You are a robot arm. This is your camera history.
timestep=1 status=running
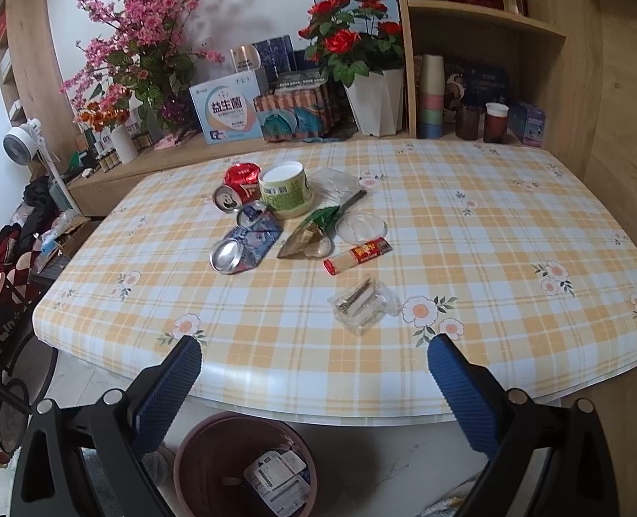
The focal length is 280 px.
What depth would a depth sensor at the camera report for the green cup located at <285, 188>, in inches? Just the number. 15.8
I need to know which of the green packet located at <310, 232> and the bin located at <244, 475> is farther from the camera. bin
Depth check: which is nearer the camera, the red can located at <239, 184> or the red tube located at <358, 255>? red tube
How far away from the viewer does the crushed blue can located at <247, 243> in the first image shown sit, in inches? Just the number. 15.3
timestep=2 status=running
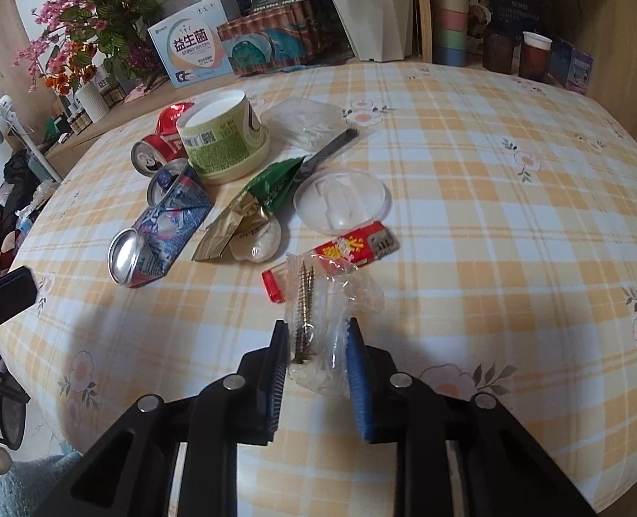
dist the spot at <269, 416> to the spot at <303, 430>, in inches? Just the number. 2.9
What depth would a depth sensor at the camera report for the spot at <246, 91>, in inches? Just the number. 15.8
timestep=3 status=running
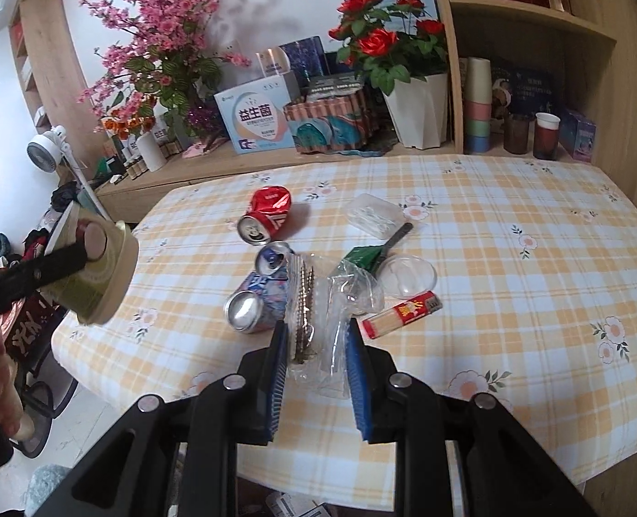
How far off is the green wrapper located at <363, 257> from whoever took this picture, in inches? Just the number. 12.8
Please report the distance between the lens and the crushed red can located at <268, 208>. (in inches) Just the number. 17.5
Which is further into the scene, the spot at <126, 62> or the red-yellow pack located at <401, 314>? spot at <126, 62>
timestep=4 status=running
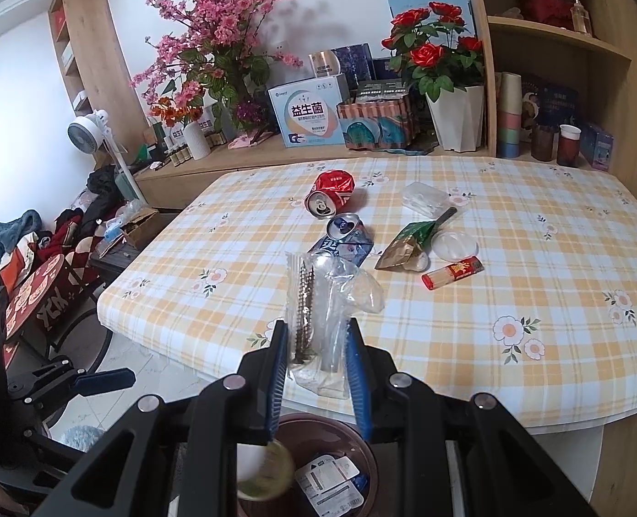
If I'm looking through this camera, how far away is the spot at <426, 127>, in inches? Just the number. 32.0
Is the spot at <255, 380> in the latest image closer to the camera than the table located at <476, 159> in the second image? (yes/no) Yes.
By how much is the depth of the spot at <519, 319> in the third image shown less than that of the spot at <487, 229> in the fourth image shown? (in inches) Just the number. 5.5
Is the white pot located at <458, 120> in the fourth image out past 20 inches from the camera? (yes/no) Yes.
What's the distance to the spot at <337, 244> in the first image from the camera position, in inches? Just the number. 14.7
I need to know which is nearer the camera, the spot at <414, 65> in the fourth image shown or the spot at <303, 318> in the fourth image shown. spot at <303, 318> in the fourth image shown
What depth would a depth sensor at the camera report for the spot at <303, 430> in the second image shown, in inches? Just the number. 4.9
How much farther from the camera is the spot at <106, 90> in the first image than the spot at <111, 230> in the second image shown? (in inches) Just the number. 23.3
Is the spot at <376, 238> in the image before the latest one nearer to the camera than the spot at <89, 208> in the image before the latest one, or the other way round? spot at <376, 238> in the image before the latest one
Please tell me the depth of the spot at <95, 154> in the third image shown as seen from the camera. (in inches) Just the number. 58.2
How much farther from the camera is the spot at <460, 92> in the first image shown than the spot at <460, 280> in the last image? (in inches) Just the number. 13.9
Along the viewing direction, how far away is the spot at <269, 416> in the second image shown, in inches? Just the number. 2.7
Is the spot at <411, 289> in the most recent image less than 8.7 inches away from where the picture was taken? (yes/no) No.
